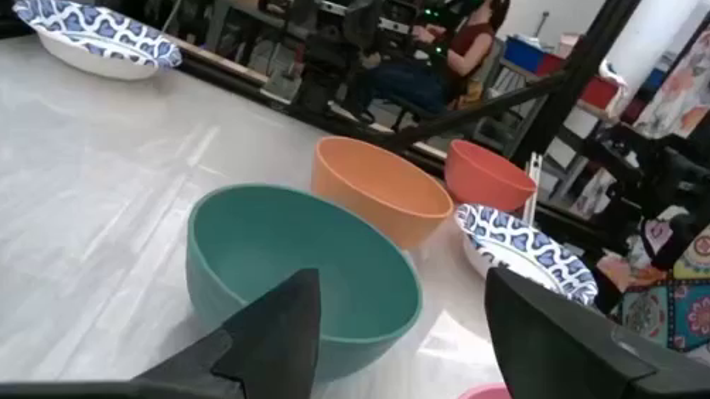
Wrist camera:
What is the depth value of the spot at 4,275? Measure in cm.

25.0 cm.

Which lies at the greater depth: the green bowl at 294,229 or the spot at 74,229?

The green bowl at 294,229.

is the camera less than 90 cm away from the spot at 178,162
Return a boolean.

True

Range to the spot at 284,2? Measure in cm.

55.4 cm.

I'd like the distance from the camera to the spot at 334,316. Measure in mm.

337 mm.

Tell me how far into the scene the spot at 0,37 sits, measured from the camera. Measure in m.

0.548 m.

